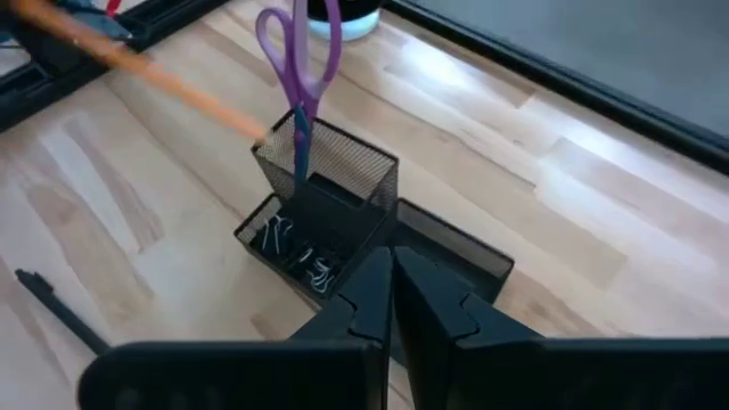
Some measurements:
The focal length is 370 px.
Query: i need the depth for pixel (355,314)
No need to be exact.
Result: 7 cm
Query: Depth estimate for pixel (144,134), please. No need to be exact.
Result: 44 cm
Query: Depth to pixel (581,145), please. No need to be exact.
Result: 39 cm
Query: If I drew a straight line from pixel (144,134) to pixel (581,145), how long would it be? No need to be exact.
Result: 49 cm
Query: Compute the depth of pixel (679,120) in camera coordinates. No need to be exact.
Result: 37 cm
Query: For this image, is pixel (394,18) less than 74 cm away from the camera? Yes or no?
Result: yes
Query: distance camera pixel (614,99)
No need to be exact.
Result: 40 cm
